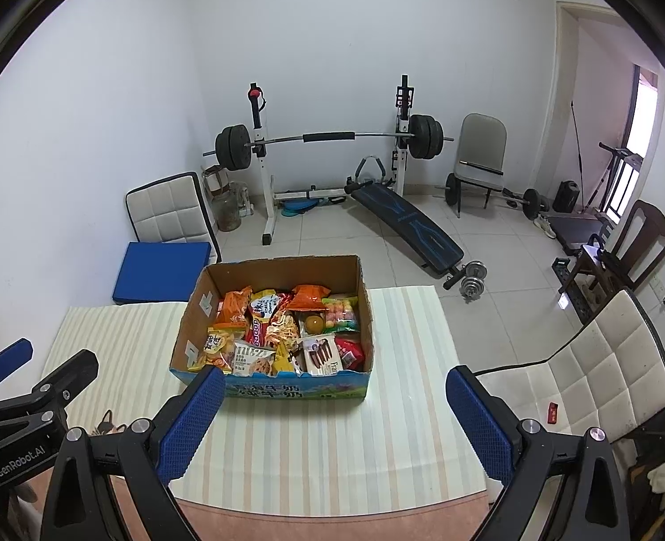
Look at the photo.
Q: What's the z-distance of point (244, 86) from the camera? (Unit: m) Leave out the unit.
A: 1.46
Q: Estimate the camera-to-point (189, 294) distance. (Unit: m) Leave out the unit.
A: 0.90
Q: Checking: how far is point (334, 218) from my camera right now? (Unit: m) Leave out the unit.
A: 1.97
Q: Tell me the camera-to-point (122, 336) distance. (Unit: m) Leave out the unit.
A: 0.54
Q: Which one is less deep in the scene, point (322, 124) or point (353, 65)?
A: point (353, 65)
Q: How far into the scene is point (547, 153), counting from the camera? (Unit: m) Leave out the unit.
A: 1.75
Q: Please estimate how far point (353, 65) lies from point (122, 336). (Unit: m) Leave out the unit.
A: 1.88
